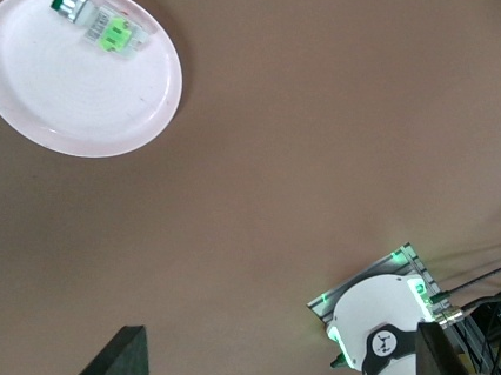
Question: What is the distance that the fingertips are from the white plate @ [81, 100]?
Options: 19.0 centimetres | 12.8 centimetres | 41.6 centimetres | 28.1 centimetres
Answer: 41.6 centimetres

